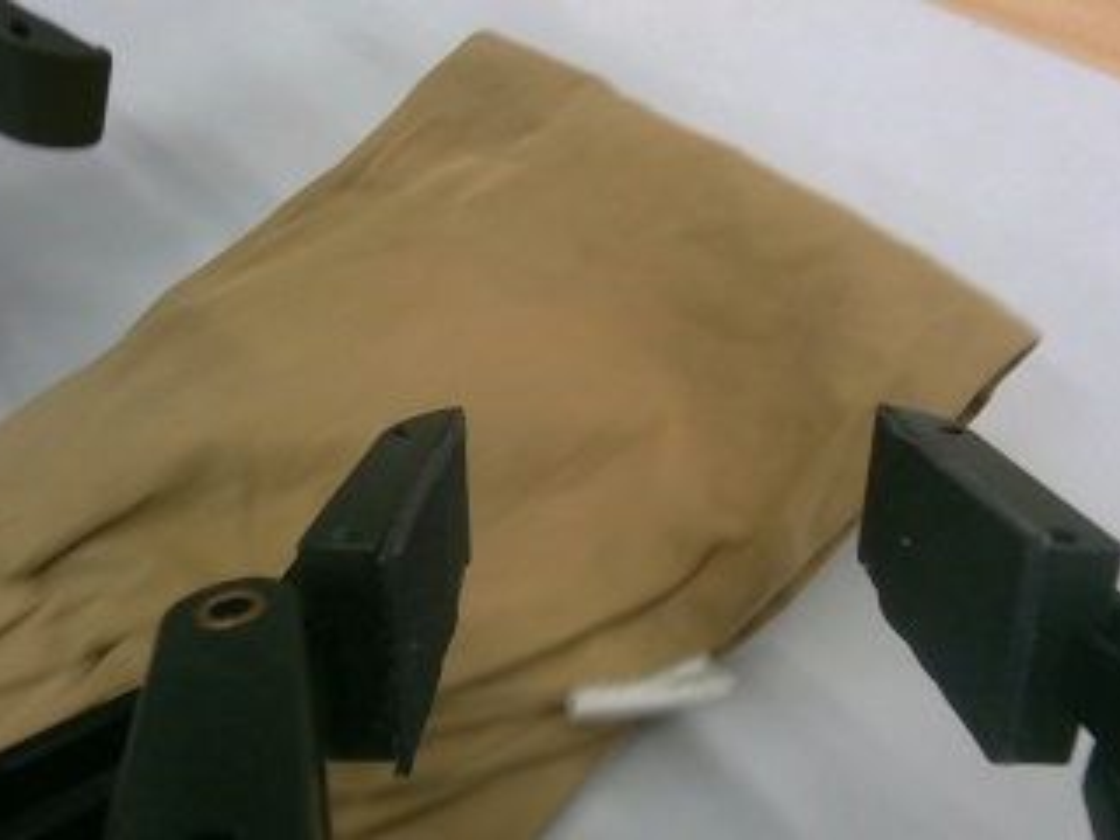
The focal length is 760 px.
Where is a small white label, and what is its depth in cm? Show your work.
Location: (645, 687)
Edges: (569, 712), (732, 672)
Size in pixels = sqrt((732 - 569)**2 + (712 - 672)**2) = 168 px
True size ~ 3.3 cm
Depth = focal length * true size / size in pixels = 760 * 3.3 / 168 = 14.9 cm
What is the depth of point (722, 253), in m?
0.175
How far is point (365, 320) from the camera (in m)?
0.188
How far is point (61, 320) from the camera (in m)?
0.221
